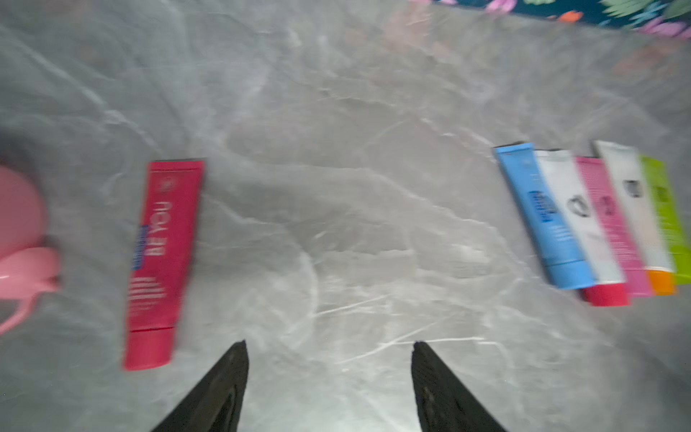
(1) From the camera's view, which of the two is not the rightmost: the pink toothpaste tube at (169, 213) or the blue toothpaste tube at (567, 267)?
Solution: the pink toothpaste tube
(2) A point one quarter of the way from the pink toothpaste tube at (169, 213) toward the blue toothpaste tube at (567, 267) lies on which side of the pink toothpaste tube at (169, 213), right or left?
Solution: right
